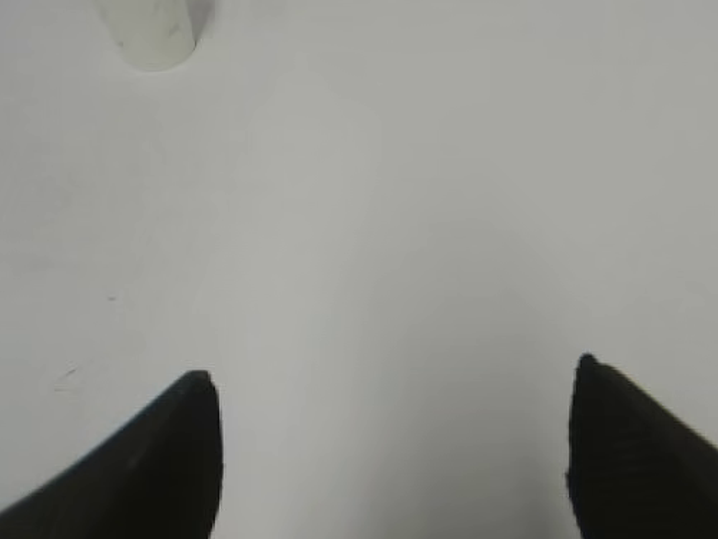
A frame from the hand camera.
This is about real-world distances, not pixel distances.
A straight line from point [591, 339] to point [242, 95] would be 28.7 centimetres long.
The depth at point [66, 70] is 51.8 centimetres.
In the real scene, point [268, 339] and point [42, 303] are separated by 13.0 centimetres, point to point.
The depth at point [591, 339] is 36.9 centimetres.
